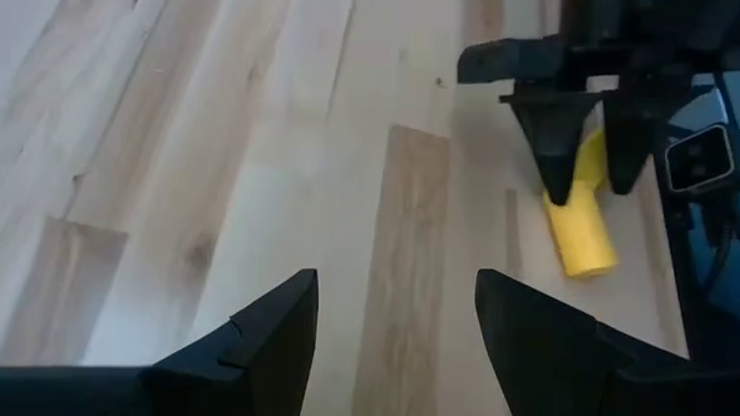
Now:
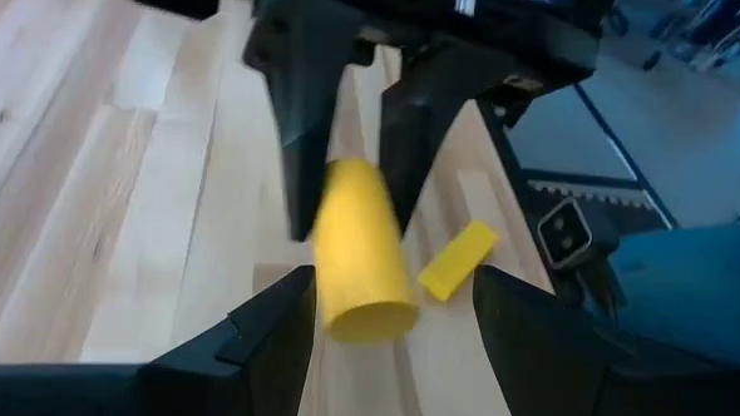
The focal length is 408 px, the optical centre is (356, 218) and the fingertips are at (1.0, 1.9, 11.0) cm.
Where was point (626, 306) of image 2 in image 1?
out of view
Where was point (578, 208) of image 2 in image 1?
[726, 135]
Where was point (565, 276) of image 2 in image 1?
[679, 204]
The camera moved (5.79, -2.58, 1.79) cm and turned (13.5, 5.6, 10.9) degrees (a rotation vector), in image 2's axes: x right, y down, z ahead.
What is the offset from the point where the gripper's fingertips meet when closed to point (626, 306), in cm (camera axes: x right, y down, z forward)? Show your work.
In image 1: out of view, so can't triangulate
Depth by eye: about 28.1 cm
Right of the camera: about 18.9 cm
Down from the camera: about 6.2 cm
Offset = (right, down, depth) - fingertips = (18.9, 6.2, 28.1) - (1.0, 1.9, 11.0) = (17.9, 4.3, 17.1) cm
Between the fingers? no
